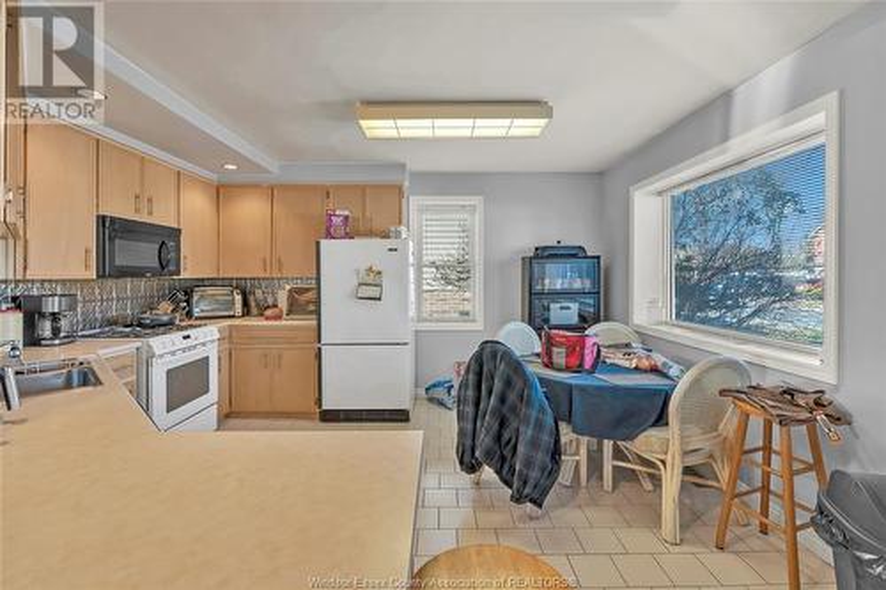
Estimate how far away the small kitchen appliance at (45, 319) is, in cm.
261.1
